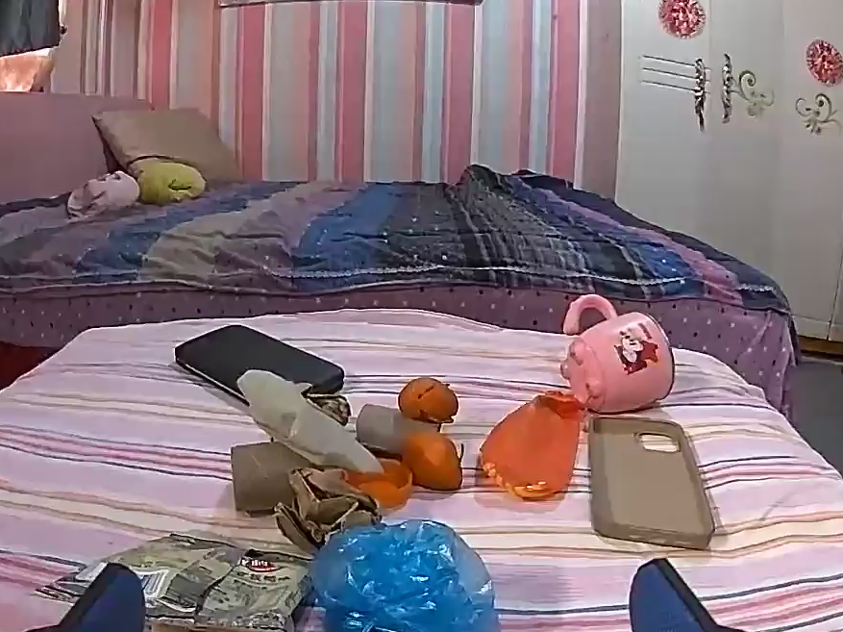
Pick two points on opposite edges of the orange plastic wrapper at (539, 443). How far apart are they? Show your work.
Physical span: about 6.3 cm
Edges: (490, 433), (577, 451)
Span in the image = sqrt((577 - 490)^2 + (451 - 433)^2) = 89 px
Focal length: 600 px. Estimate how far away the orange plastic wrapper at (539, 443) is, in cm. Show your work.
Distance = focal length * physical span / span in the image = 600 * 6.3 / 89 = 42.5 cm
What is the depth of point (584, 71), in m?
2.496
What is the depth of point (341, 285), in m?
1.013
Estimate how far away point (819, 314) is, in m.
2.216
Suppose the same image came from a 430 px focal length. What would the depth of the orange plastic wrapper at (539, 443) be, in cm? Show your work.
Distance = focal length * physical span / span in the image = 430 * 6.3 / 89 = 30.4 cm
